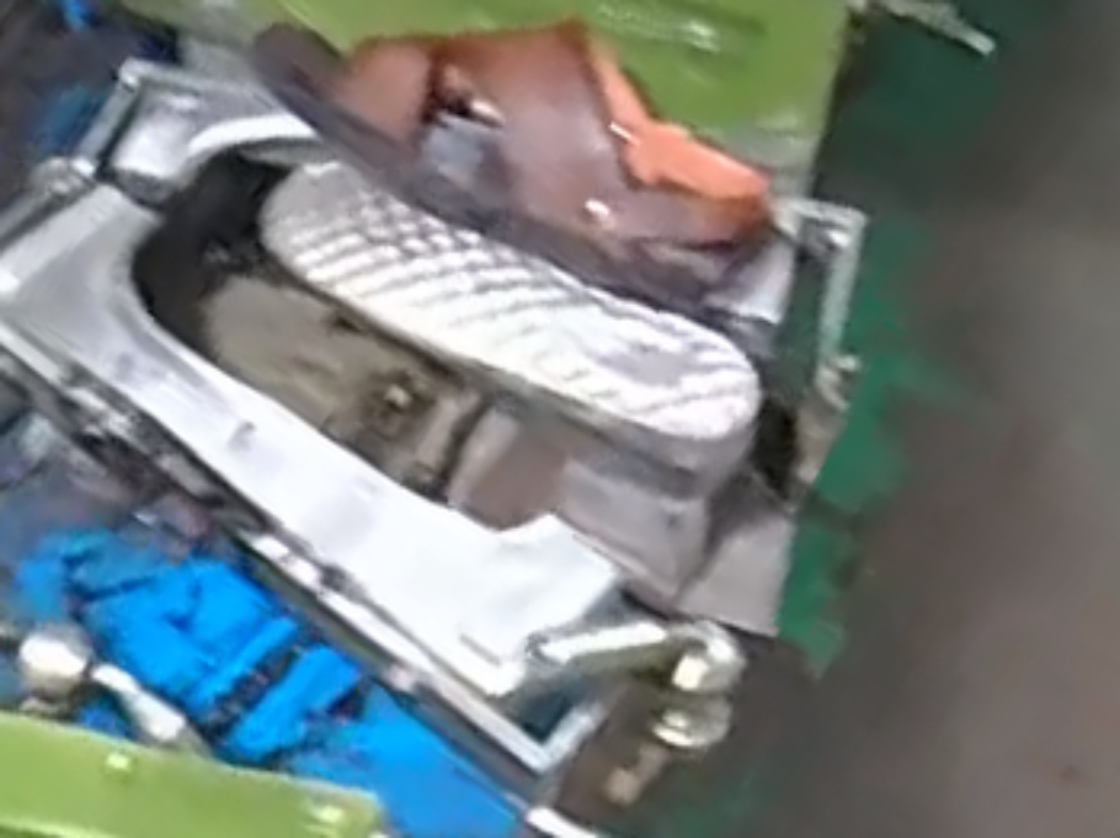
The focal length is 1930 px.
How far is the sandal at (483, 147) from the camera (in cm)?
96.3
